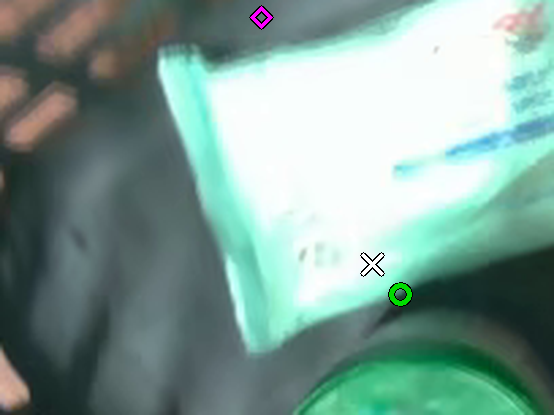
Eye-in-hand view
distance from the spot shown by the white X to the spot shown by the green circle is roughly 18mm
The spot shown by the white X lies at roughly 247mm from the camera.
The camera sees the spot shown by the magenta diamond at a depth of 272mm.
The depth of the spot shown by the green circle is 259mm.
